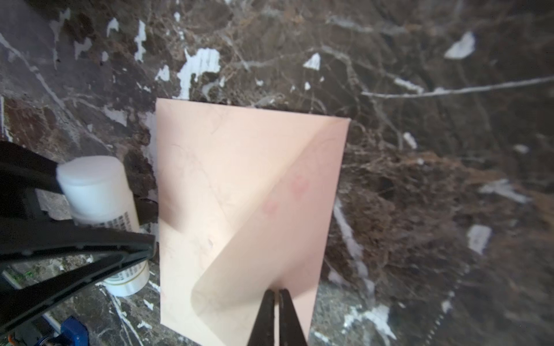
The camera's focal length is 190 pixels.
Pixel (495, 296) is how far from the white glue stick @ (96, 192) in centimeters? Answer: 17.7cm
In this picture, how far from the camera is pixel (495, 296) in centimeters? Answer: 7.9cm
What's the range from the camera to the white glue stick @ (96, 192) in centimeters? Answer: 8.8cm
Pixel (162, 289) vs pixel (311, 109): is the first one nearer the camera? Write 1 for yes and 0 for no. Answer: 0
